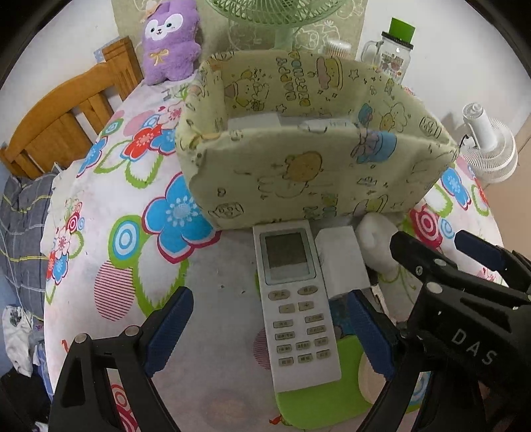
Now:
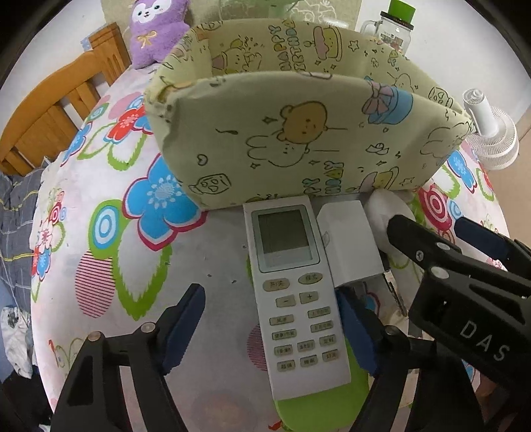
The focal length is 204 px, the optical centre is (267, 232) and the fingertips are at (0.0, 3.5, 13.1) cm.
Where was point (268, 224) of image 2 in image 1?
[274, 244]
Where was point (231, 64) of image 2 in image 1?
[241, 93]
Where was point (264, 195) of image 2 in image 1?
[270, 219]
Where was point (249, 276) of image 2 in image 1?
[256, 287]
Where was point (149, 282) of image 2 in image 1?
[168, 291]
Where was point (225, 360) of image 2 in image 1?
[233, 359]
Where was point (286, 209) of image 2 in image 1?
[289, 232]
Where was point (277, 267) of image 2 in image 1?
[280, 280]
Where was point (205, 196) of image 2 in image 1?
[220, 219]
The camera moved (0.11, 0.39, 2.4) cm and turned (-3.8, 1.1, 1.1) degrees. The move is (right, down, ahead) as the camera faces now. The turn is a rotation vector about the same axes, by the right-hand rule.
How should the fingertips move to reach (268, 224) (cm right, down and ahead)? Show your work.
Match in image 1: (274, 244)
Lens distortion: small
Without the rotation = (274, 244) rotated by (3.8, -1.1, -1.1) degrees = (270, 230)
Shift in y = 230 − 224 = 6 px, too small to triangulate
Depth ≈ 12.4 cm
Right of the camera = (x − centre x) × depth ÷ focal length = (268 − 267) × 12.4 ÷ 204 = 0.1 cm
Down from the camera = (y − centre y) × depth ÷ focal length = (224 − 232) × 12.4 ÷ 204 = -0.5 cm
Offset = (right, down, depth) − fingertips = (0.1, -0.5, 12.4) − (0.0, 3.5, 13.1) = (0.1, -4.0, -0.7) cm
Would the fingertips close on that exact spot? no
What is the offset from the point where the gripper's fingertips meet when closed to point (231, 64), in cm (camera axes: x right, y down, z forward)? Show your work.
Match in image 1: (241, 93)
Lens distortion: too large to triangulate
Depth ≈ 14.8 cm
Right of the camera ≈ -3.6 cm
Down from the camera ≈ -16.5 cm
Offset = (right, down, depth) − fingertips = (-3.6, -16.5, 14.8) − (0.0, 3.5, 13.1) = (-3.6, -20.0, 1.7) cm
Would the fingertips close on that exact spot? no
